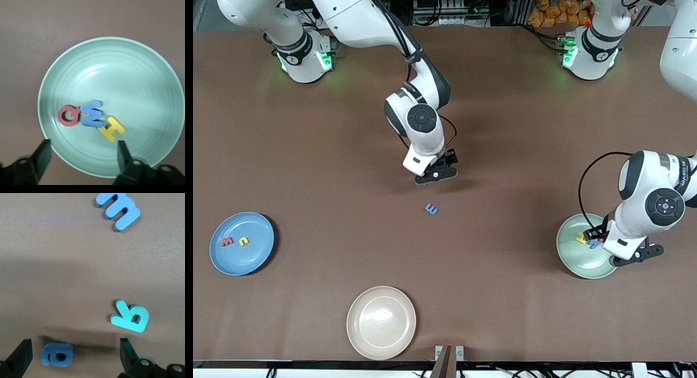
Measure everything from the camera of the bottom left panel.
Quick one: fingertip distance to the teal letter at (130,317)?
6.5 cm
